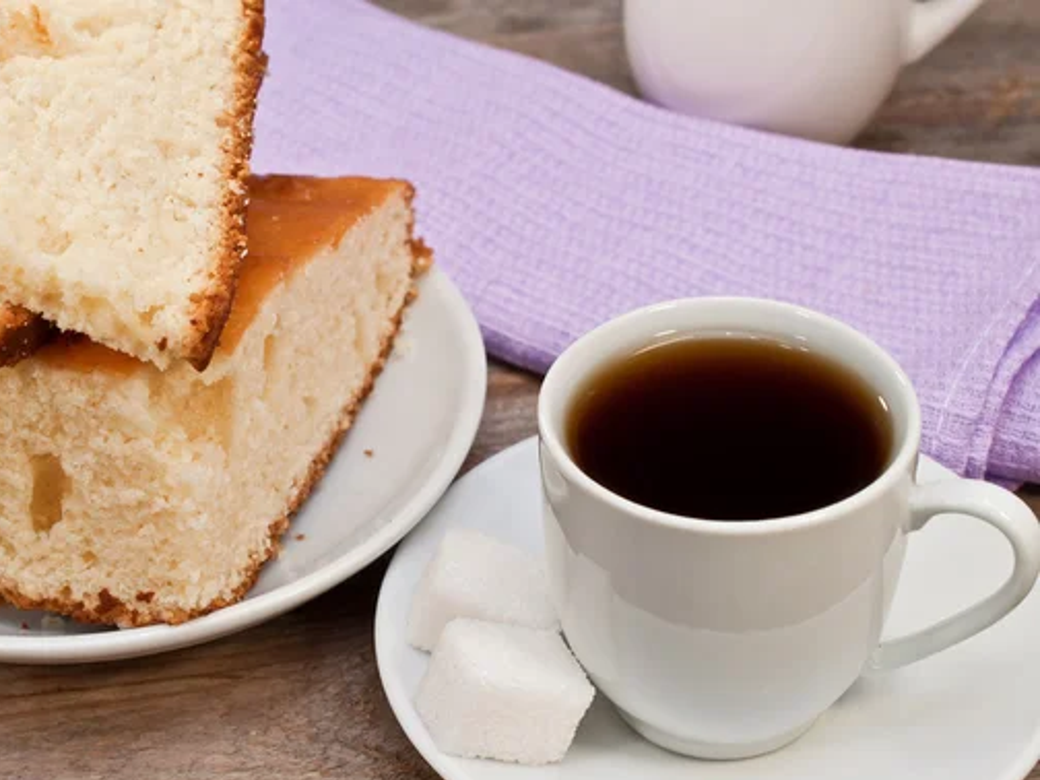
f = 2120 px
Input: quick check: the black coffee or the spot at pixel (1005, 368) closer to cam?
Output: The black coffee.
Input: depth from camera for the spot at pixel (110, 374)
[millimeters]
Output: I'd say 363 millimetres.
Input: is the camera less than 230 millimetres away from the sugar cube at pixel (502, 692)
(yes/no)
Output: no
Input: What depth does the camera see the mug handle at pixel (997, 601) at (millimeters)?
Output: Around 338 millimetres.
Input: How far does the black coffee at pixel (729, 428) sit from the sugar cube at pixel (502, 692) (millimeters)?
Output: It comes to 57 millimetres.
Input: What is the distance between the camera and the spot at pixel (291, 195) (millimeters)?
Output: Roughly 439 millimetres from the viewpoint.
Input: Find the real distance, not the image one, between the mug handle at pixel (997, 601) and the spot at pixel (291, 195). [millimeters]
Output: Best guess: 173 millimetres.
